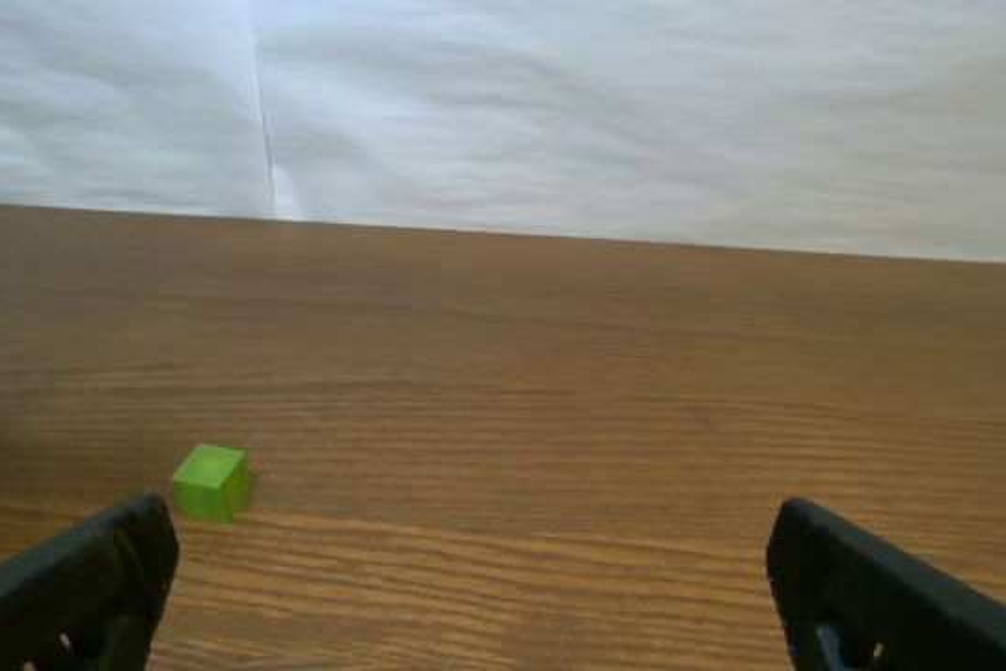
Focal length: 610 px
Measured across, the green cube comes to 3.8 cm.
